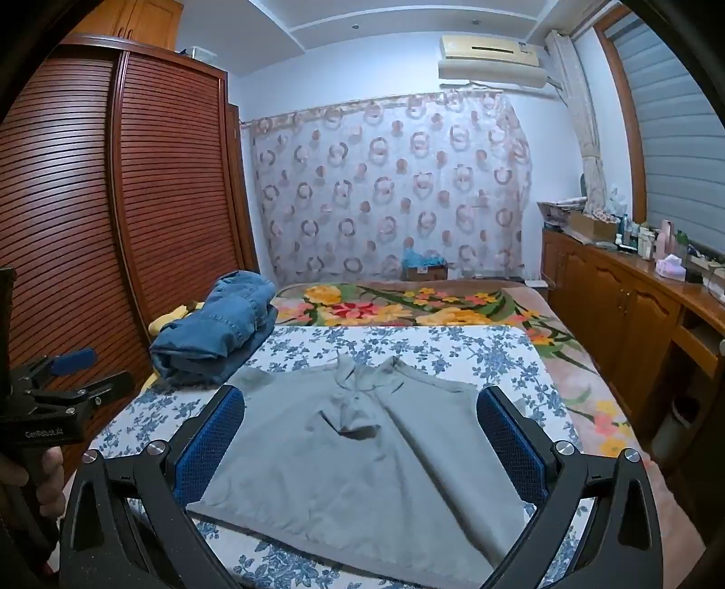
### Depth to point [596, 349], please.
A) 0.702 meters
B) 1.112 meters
B

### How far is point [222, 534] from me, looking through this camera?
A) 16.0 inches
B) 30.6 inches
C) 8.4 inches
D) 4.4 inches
D

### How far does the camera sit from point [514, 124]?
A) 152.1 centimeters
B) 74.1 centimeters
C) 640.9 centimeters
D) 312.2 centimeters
A

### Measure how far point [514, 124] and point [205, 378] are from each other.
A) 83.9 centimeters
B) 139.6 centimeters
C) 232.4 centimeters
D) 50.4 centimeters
C

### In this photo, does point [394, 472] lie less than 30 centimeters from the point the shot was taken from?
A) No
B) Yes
B

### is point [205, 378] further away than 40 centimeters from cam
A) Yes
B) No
B

